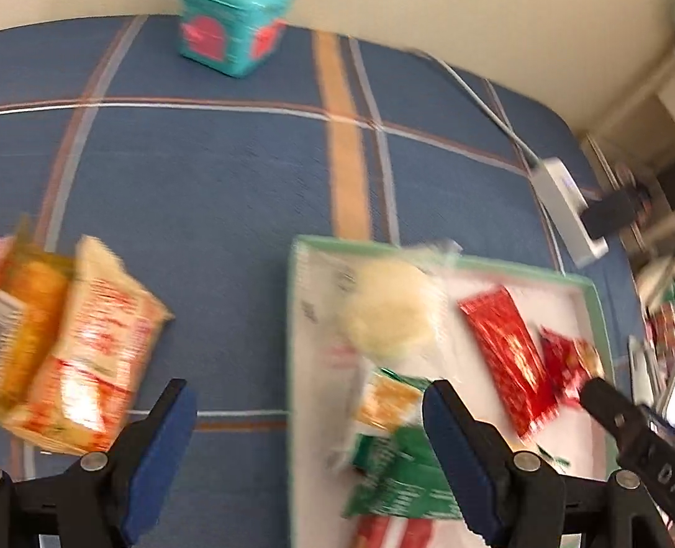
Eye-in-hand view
Query: As seen in the photo, which lies farther from the camera: the point at (497, 281) or the point at (199, 184)?
Result: The point at (497, 281)
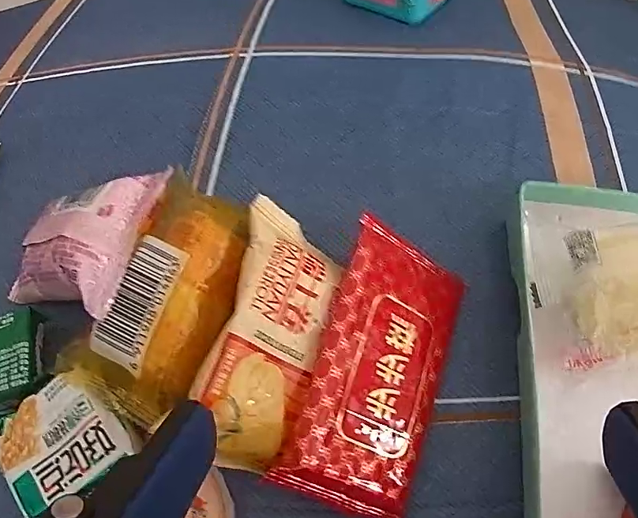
Query: As seen in the photo, which lies farther from the camera: the point at (178, 449) or the point at (358, 221)?
Result: The point at (358, 221)
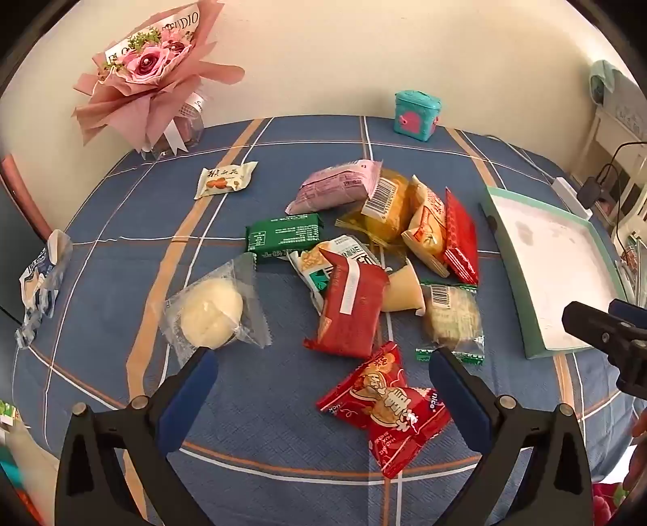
Query: As seen in the photo, which lies farther from the camera: the point at (324, 406) or the point at (185, 231)?
Result: The point at (185, 231)
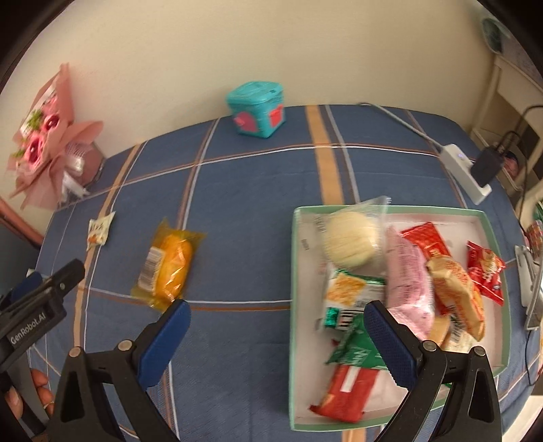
Query: As seen in the photo, which lies farther from the camera: the point at (324, 339) or the point at (169, 186)?
Result: The point at (169, 186)
